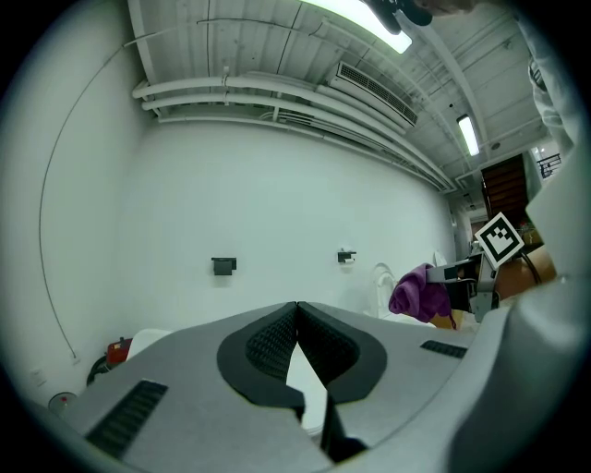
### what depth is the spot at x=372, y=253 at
I'd estimate 1633 mm.

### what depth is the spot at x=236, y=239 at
I'd estimate 1150 mm.

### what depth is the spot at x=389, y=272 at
I'd estimate 1328 mm.

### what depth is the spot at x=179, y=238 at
I'd estimate 988 mm.

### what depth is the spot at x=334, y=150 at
I'd estimate 1706 mm.

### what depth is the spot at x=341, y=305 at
I'd estimate 1381 mm.

